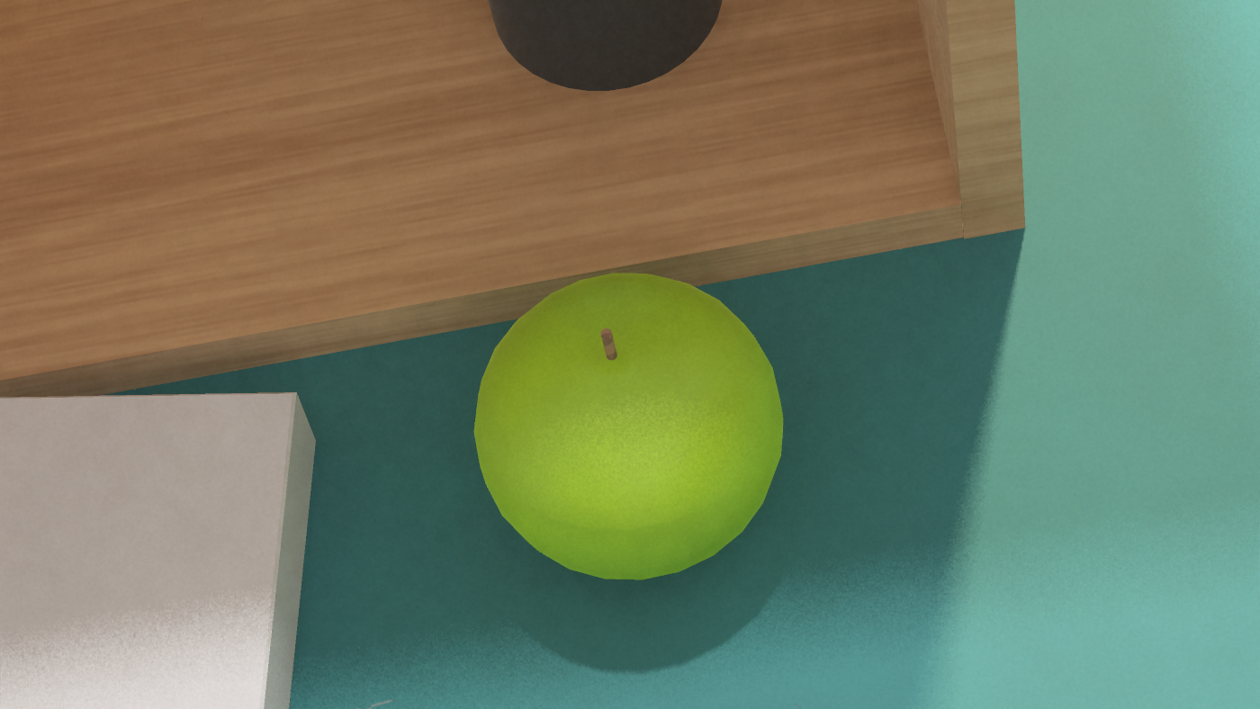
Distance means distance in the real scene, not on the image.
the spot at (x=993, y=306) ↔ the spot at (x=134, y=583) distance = 8.6 inches
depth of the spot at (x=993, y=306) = 35.7 inches
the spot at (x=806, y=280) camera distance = 36.1 inches
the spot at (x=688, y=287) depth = 33.8 inches
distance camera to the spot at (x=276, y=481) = 34.5 inches
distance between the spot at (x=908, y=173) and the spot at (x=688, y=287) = 3.2 inches
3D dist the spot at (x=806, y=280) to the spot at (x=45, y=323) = 7.5 inches
